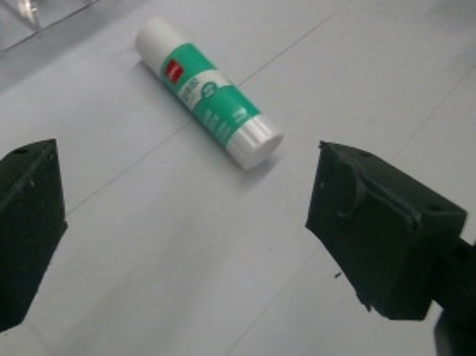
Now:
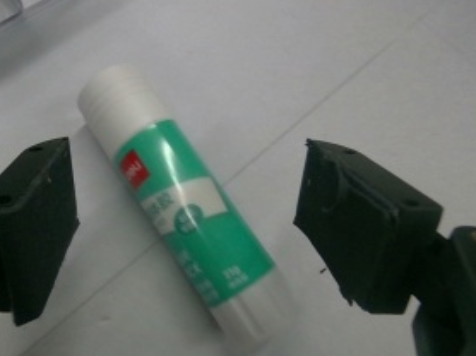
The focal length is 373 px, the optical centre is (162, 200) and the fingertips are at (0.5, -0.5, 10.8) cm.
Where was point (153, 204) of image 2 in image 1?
[187, 87]
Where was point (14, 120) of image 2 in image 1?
[93, 62]
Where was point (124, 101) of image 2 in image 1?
[164, 35]
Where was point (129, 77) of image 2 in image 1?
[166, 22]
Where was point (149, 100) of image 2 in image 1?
[180, 33]
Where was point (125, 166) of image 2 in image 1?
[168, 71]
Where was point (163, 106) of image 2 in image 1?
[188, 38]
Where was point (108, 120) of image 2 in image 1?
[155, 48]
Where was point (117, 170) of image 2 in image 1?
[162, 78]
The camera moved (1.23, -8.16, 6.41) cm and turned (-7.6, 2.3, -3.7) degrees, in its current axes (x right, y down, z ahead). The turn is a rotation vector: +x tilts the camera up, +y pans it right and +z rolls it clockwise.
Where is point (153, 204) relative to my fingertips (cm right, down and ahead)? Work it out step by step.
Same point in image 1: (187, 87)
Lens distortion: small
Without the rotation = (187, 87) rotated by (7.6, -2.3, 3.7) degrees = (182, 32)
Parallax in y = 32 - 204 = -172 px
Pixels from centre = 32 - 200 = -168 px
Depth = (focal length * move down - pixels from centre * move ahead) / parallax = (373 * (-8.16) - (-168) * 6.41) / (-172) = (-3043.68 - (-1076.88)) / (-172) = -1966.8 / (-172) = 11.4 cm
Right of the camera = (x - centre x) * depth / focal length = (153 - 162) * 11.4 / 373 = -0.3 cm
Down from the camera = (y - centre y) * depth / focal length = (204 - 200) * 11.4 / 373 = 0.1 cm
Offset = (right, down, depth) - fingertips = (-0.3, 0.1, 11.4) - (0.5, -0.5, 10.8) = (-0.8, 0.6, 0.6) cm
Is that point where the fingertips would close? yes
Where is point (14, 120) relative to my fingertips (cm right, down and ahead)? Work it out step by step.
Same point in image 1: (93, 62)
Lens distortion: small
Without the rotation = (93, 62) rotated by (7.6, -2.3, 3.7) degrees = (84, -4)
Parallax in y = -4 - 120 = -124 px
Pixels from centre = -4 - 200 = -204 px
Depth = (focal length * move down - pixels from centre * move ahead) / parallax = (373 * (-8.16) - (-204) * 6.41) / (-124) = (-3043.68 - (-1307.64)) / (-124) = -1736.04 / (-124) = 14.0 cm
Right of the camera = (x - centre x) * depth / focal length = (14 - 162) * 14.0 / 373 = -5.6 cm
Down from the camera = (y - centre y) * depth / focal length = (120 - 200) * 14.0 / 373 = -3.0 cm
Offset = (right, down, depth) - fingertips = (-5.6, -3.0, 14.0) - (0.5, -0.5, 10.8) = (-6.1, -2.5, 3.2) cm
Is that point where the fingertips would close? no
